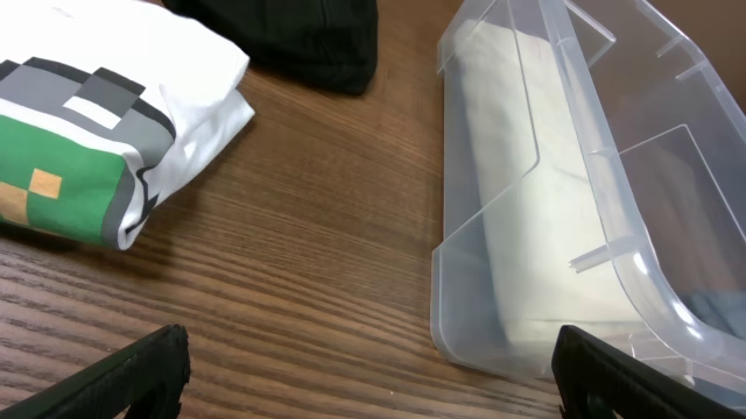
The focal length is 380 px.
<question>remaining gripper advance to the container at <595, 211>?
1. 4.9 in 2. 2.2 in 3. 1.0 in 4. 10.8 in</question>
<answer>2.</answer>
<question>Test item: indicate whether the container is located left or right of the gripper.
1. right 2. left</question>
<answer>1.</answer>
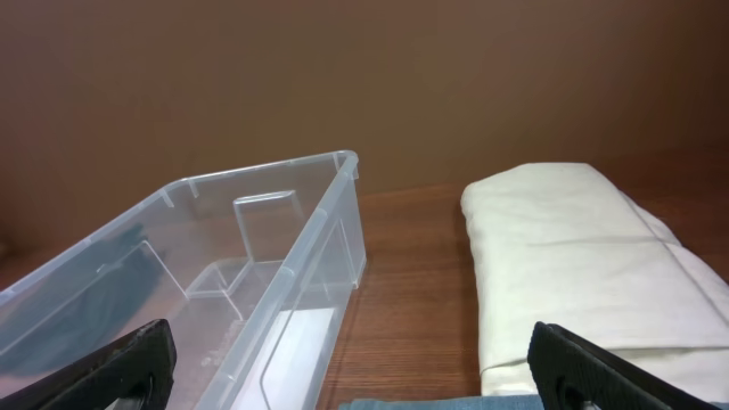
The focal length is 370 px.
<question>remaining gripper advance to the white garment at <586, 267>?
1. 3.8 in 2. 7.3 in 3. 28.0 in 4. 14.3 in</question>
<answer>2.</answer>
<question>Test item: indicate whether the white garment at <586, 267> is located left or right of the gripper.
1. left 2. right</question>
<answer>2.</answer>
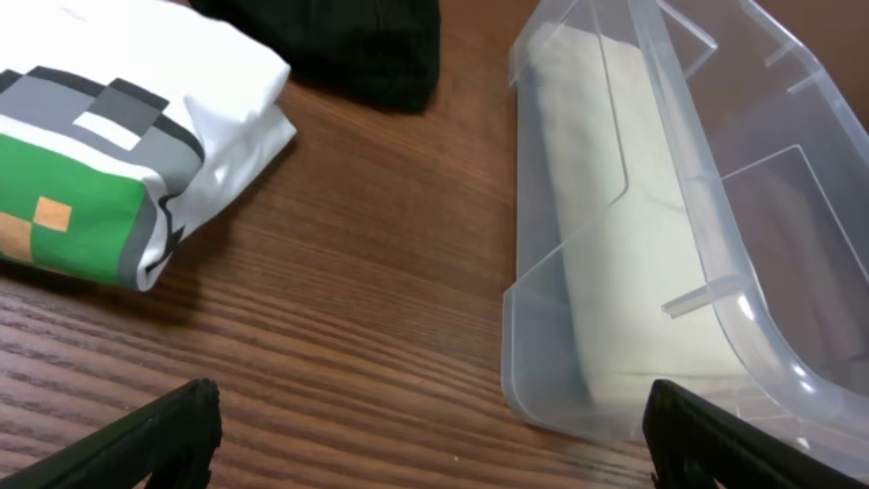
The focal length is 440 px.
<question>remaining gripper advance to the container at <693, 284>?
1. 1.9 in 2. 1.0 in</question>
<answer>1.</answer>
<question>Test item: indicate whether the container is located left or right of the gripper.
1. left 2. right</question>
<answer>2.</answer>
